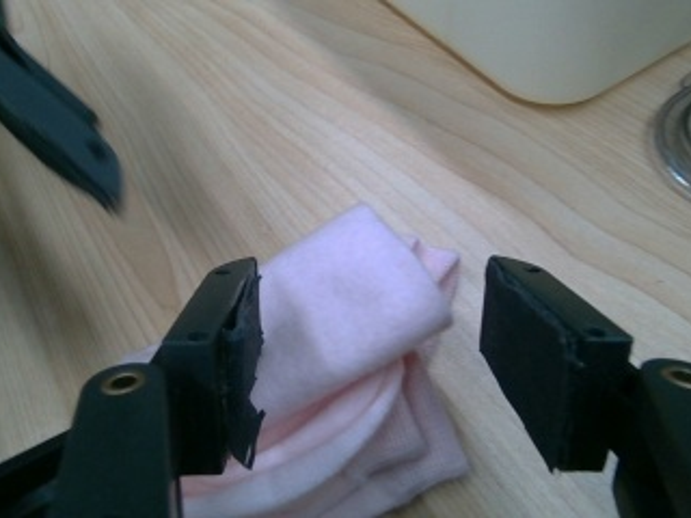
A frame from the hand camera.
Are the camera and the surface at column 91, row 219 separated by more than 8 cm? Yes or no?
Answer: yes
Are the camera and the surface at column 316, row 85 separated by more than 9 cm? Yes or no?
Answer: yes
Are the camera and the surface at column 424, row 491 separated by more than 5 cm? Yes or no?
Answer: yes
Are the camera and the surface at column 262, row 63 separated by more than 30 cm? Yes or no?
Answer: no
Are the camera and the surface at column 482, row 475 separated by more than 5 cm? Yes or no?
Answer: yes
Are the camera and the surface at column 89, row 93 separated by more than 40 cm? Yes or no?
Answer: no
